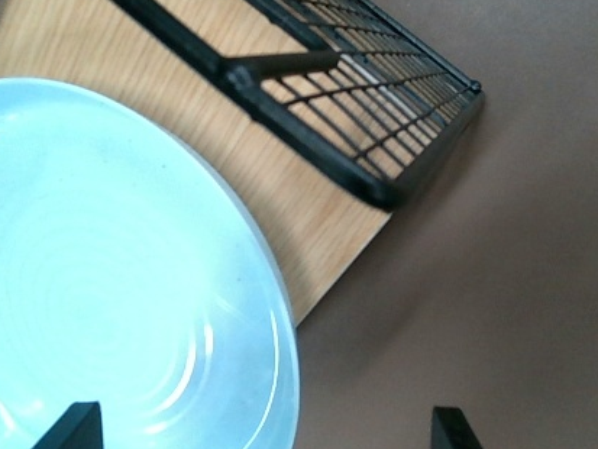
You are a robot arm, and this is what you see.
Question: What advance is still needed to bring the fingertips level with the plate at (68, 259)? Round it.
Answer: 6 cm from the fingertips.

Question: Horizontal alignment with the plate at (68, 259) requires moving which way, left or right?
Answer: Left, that's it.

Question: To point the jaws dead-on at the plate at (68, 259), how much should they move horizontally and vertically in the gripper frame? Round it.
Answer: Move the gripper 8 cm to the left and 4 cm up.

